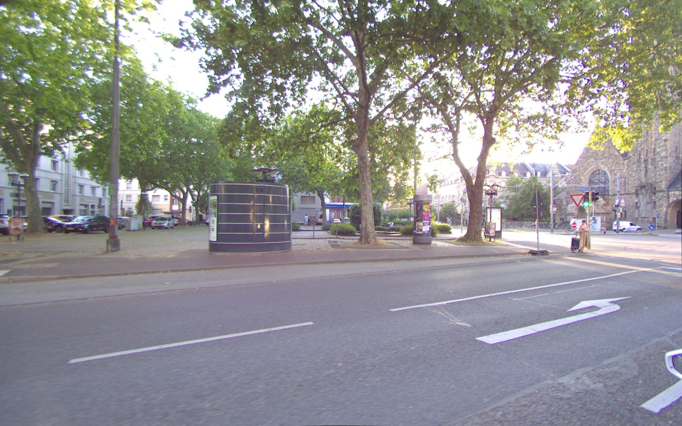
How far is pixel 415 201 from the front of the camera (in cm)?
2044

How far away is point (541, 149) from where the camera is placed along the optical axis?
24975 mm

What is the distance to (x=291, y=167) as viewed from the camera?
61.8 m

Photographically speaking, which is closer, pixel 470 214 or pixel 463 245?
pixel 463 245

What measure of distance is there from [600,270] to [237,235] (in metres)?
12.1

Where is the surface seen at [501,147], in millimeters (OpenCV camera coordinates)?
(12531, -5188, 27782)

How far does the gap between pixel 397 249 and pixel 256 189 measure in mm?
6791

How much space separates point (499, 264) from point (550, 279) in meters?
3.20

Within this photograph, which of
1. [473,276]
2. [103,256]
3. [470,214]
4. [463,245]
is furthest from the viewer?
[470,214]

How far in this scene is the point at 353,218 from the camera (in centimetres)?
3825

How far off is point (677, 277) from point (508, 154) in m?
22.6

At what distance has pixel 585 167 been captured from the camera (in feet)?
246

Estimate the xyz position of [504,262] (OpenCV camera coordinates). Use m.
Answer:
(5.80, 1.63, 12.63)

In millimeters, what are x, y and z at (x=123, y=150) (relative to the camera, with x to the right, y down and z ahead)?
(-15412, -4362, 24434)

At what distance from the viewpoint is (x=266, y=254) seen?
13637 millimetres

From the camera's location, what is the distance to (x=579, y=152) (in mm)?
76613

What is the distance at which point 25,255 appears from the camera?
1198 centimetres

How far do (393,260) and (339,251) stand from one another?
2473 millimetres

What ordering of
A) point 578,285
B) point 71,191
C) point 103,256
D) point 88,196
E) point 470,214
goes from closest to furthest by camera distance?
point 578,285 < point 103,256 < point 470,214 < point 71,191 < point 88,196

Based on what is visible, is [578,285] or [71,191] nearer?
[578,285]

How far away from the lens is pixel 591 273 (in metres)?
9.83

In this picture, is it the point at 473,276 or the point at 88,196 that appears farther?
the point at 88,196

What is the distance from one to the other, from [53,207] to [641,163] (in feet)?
323
